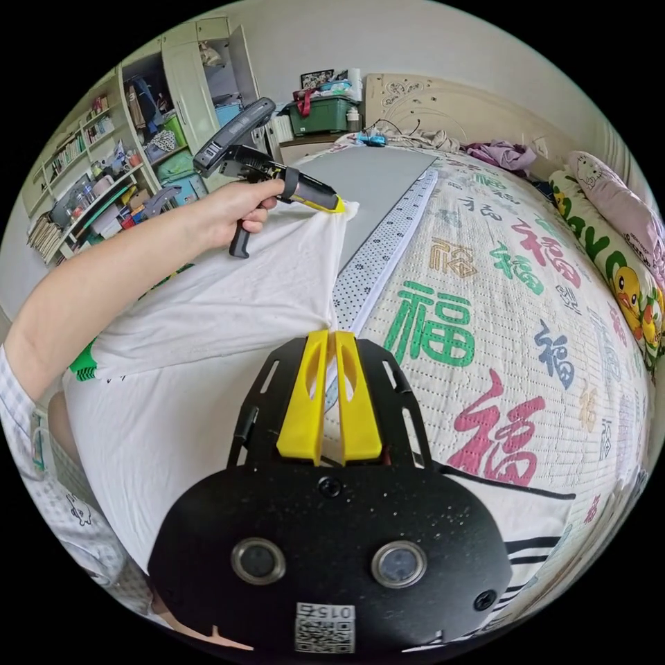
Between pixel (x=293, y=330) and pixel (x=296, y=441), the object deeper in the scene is pixel (x=293, y=330).
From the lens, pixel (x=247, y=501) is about 3.9 centimeters away.
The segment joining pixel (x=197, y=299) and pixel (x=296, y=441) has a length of 28.2 centimeters.
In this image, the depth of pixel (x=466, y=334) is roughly 19.3 centimeters.
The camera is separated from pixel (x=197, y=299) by 24.8 centimeters.
